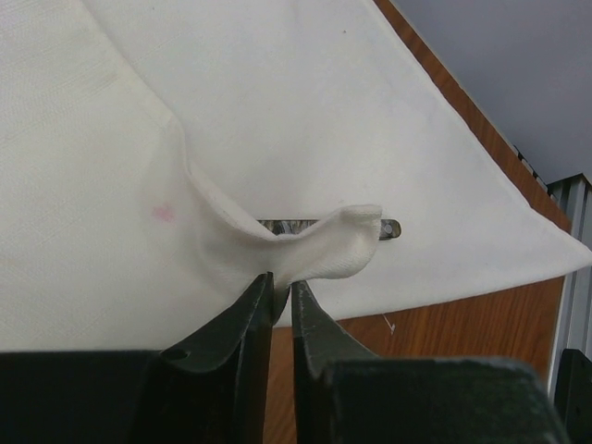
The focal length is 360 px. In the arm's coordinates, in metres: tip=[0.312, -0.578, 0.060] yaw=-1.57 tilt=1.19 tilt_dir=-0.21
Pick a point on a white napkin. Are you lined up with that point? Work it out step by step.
White napkin: pixel (309, 113)
Going straight down, the gripper lands at: (282, 284)
Error right in the image ≈ 0.033 m
Error up in the image ≈ 0.112 m
Image right, in the arm's axes = (cos(yaw), sin(yaw)) = (cos(-1.57), sin(-1.57)) = (0.001, -1.000)
Image up, in the arm's axes = (-sin(yaw), cos(yaw)) = (1.000, 0.001)
Move = error right · image right + error up · image up = 0.033 · (0.001, -1.000) + 0.112 · (1.000, 0.001) = (0.112, -0.033) m
Goal = tip + move = (0.312, -0.578) + (0.112, -0.033) = (0.424, -0.611) m
Length of the move = √(0.112² + (-0.033)²) = 0.117 m
Lined up (within 0.02 m)? 0.117 ≥ 0.02, so no
